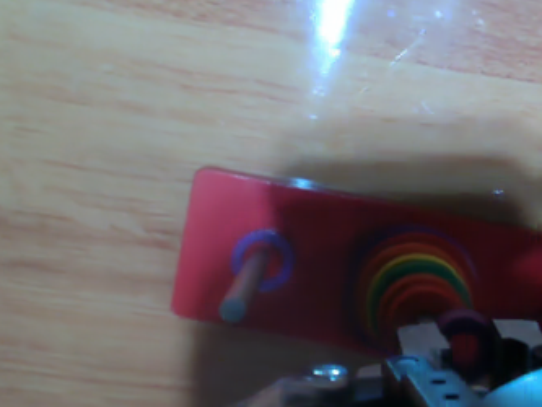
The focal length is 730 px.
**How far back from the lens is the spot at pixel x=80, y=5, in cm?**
28.4 centimeters

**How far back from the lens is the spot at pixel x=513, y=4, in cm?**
27.0 centimeters

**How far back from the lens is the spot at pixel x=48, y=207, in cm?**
29.9 centimeters

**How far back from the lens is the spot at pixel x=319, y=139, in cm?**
28.6 centimeters

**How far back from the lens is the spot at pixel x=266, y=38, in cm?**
28.0 centimeters

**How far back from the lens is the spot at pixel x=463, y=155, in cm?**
28.2 centimeters

